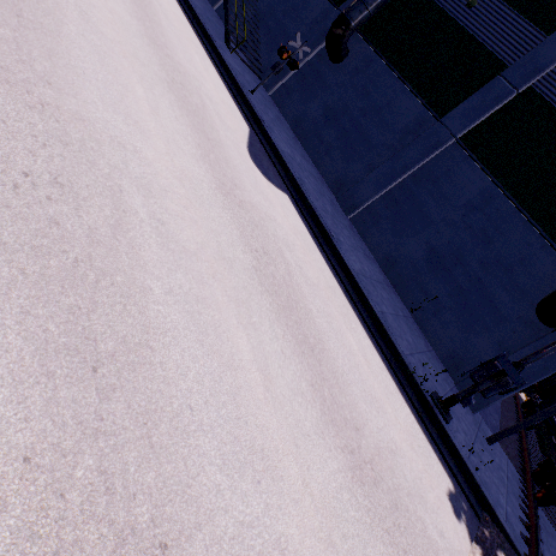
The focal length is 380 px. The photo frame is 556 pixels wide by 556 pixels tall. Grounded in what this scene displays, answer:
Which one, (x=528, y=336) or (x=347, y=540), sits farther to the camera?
(x=528, y=336)

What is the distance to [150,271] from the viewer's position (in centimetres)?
423

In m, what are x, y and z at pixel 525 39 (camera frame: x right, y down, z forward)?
(8.92, -8.61, 12.47)

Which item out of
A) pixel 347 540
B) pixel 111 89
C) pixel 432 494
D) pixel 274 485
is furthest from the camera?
pixel 432 494

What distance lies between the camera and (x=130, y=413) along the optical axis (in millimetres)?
3135

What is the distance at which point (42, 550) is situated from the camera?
7.53 ft

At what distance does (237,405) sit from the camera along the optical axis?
414 centimetres

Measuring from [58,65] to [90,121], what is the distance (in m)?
1.00

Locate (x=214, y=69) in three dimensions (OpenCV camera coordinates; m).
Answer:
(-2.22, -7.33, 12.87)

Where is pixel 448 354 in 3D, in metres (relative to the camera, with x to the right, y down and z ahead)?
(5.70, 2.51, 12.82)

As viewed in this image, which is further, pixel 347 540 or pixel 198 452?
pixel 347 540

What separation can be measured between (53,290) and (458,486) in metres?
8.31

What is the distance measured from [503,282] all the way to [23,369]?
42.9 feet

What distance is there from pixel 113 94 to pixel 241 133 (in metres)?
5.23

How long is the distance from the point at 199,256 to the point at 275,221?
3623 mm

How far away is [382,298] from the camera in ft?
37.5

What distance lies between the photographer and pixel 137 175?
509 centimetres

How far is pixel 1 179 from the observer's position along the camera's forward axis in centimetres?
337

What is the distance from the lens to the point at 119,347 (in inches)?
133

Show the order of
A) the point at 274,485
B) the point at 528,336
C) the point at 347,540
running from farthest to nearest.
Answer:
the point at 528,336
the point at 347,540
the point at 274,485

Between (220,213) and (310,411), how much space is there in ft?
11.1

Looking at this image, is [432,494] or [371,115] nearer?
[432,494]

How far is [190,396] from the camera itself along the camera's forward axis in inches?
146
